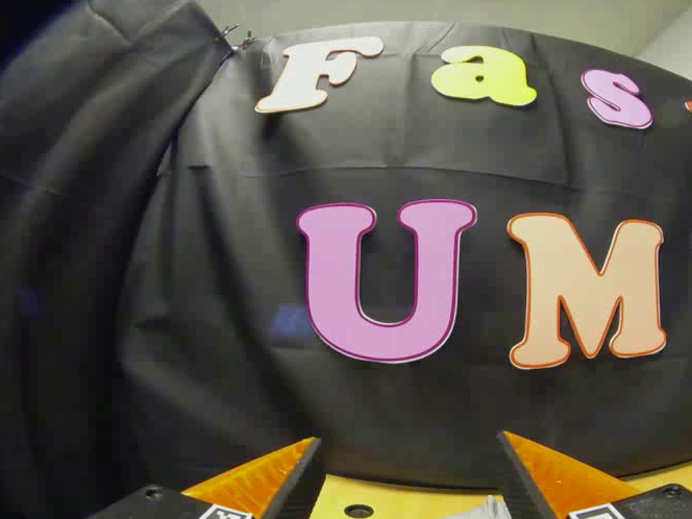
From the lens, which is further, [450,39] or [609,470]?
[450,39]

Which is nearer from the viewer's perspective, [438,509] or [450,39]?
[438,509]

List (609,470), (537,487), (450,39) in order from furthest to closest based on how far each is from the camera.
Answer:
(450,39) > (609,470) > (537,487)

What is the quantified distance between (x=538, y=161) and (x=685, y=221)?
0.367m

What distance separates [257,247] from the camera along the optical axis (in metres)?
0.644

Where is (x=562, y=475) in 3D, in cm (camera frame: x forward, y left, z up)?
(7.2, -7.0, -8.4)

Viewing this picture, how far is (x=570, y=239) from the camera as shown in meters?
0.486

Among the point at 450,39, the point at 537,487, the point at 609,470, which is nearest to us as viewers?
the point at 537,487

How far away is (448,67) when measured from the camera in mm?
640

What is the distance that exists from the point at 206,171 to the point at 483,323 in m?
0.671

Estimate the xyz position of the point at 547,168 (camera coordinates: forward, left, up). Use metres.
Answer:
(0.537, -0.376, 0.213)

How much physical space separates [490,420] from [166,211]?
0.816 m

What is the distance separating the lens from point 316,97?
698mm

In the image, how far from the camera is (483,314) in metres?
0.513

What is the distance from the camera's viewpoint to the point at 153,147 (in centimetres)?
63.1

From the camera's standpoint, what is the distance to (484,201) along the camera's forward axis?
55.3cm

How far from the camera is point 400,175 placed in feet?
1.978

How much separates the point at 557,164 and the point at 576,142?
0.303 ft

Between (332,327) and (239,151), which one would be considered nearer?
(332,327)

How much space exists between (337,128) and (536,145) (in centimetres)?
40.9

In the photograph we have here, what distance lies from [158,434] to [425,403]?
1.941 feet

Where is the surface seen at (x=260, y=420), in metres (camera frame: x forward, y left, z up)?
(0.595, 0.192, -0.363)

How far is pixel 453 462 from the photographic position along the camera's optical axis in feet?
1.611
